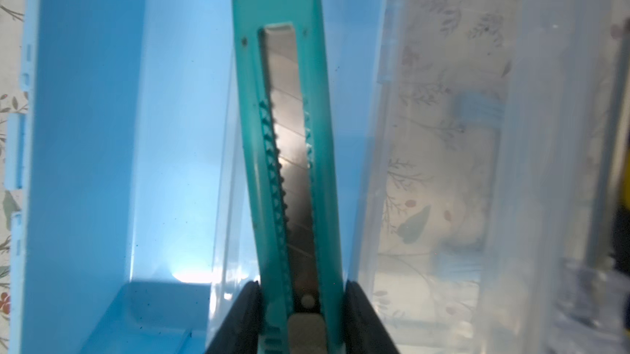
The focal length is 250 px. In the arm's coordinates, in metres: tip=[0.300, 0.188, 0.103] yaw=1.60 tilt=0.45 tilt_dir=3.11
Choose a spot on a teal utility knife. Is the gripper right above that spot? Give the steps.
Teal utility knife: at (278, 21)
Going straight down, the gripper lands at: (301, 296)
Gap right in the picture ~ -0.006 m
Gap up in the picture ~ 0.086 m
Picture right, in the arm's axes = (cos(yaw), sin(yaw)) = (cos(1.60), sin(1.60)) = (-0.029, 1.000)
Picture up, in the arm's axes = (-sin(yaw), cos(yaw)) = (-1.000, -0.029)
Move = gap right * picture right + gap up * picture up = -0.006 * (-0.029, 1.000) + 0.086 * (-1.000, -0.029) = (-0.086, -0.008) m
Goal = tip + move = (0.300, 0.188) + (-0.086, -0.008) = (0.214, 0.180) m
Length of the move = sqrt((-0.086)**2 + (-0.008)**2) = 0.086 m
Lined up (within 0.02 m)? 0.086 >= 0.02, so no
